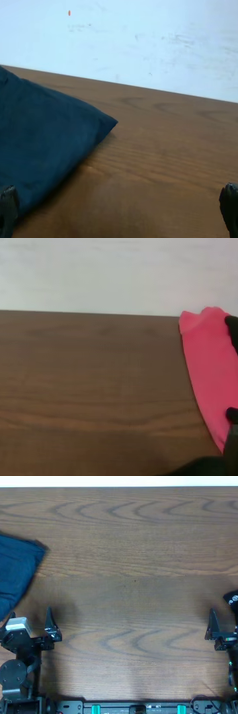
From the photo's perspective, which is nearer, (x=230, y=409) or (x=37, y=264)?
(x=230, y=409)

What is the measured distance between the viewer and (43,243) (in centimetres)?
50.9

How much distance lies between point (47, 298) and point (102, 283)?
0.122m

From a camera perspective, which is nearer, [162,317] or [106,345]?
[106,345]

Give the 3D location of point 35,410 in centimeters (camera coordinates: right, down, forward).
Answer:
(-10.6, 6.8, 34.0)

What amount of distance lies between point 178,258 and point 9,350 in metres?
0.353

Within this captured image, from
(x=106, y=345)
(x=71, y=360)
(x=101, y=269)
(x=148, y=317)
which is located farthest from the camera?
(x=148, y=317)

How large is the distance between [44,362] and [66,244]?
241mm

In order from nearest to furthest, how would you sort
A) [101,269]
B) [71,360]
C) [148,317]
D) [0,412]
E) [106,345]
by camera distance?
[0,412]
[71,360]
[106,345]
[101,269]
[148,317]

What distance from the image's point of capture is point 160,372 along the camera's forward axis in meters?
0.435

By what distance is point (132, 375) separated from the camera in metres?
0.420

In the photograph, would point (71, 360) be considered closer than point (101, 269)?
Yes

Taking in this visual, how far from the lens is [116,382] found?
403 mm

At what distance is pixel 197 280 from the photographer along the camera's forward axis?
550mm

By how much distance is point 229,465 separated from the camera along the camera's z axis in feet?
0.314

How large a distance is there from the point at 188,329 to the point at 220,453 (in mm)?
265

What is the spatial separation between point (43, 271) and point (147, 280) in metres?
0.210

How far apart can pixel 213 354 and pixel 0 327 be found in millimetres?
390

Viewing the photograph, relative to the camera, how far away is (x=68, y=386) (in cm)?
38.5

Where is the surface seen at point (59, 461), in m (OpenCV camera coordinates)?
(-0.063, 0.109, 0.282)

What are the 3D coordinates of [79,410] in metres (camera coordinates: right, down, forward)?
(-0.050, 0.068, 0.348)

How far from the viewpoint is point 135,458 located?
29.6cm

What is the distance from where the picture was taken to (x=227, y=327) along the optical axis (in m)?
0.510
